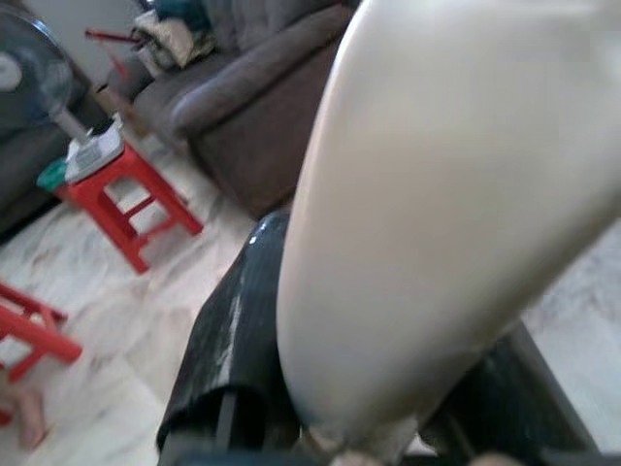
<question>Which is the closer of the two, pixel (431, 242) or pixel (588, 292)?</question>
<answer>Pixel (431, 242) is nearer the lens.</answer>
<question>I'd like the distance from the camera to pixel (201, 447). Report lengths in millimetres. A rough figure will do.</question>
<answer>Looks like 64 millimetres.</answer>
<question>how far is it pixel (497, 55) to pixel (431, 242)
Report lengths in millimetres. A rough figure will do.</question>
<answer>roughly 31 millimetres</answer>
